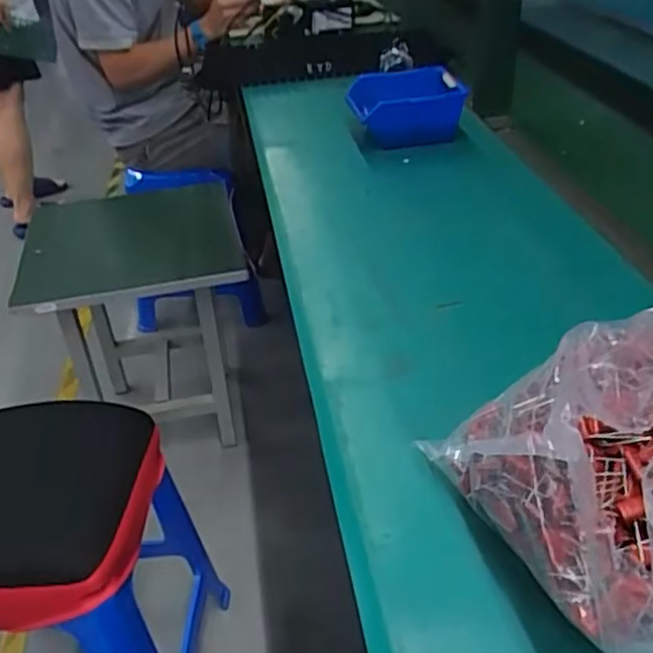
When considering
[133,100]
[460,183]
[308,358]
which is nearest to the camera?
[308,358]

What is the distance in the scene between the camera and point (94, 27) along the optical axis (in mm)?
1391

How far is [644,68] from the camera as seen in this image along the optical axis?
1.271m

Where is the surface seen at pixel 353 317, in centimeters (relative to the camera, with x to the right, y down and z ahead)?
(2.3, -0.8, 57.7)

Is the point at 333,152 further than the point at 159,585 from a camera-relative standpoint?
No

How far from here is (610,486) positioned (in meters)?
0.329

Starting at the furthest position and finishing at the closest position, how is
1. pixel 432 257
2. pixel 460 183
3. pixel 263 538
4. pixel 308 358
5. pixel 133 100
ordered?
pixel 133 100 → pixel 263 538 → pixel 460 183 → pixel 432 257 → pixel 308 358

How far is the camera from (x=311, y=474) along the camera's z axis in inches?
55.93

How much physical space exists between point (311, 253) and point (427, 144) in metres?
0.290

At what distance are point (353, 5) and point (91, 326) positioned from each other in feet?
2.985

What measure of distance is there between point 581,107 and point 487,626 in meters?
0.753

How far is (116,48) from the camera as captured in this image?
139.8 cm

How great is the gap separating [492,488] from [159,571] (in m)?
0.907

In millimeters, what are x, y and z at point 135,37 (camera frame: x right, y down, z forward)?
(-381, -576, 1390)

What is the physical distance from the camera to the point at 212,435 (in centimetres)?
150.4

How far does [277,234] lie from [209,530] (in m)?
0.797

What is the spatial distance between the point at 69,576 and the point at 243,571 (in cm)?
54.7

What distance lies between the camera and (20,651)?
3.697ft

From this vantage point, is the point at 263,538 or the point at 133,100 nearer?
the point at 263,538

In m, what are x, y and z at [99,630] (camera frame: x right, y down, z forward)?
(-0.253, 0.338, 0.774)

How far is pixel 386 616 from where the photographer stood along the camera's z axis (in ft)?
1.206

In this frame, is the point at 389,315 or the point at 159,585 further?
the point at 159,585

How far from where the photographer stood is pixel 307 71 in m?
1.117
